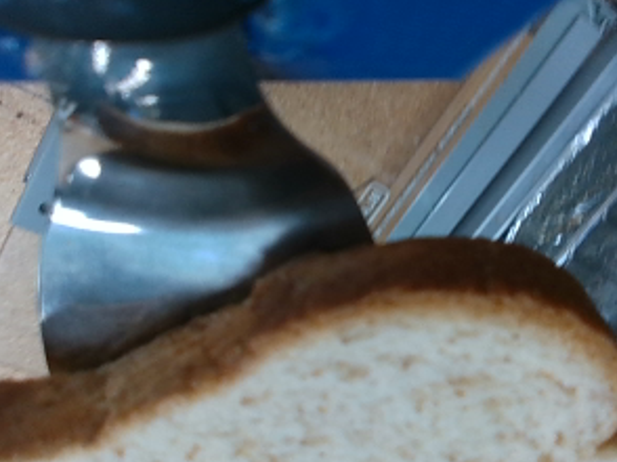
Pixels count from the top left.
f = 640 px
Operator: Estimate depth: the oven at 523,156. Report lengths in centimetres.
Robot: 27.8cm
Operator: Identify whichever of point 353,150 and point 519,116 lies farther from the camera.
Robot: point 353,150
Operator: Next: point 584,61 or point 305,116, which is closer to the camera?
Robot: point 584,61
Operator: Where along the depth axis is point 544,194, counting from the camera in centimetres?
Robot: 27.0cm
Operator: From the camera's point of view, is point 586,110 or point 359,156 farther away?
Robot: point 359,156
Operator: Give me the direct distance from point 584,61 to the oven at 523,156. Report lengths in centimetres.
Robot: 4.4cm
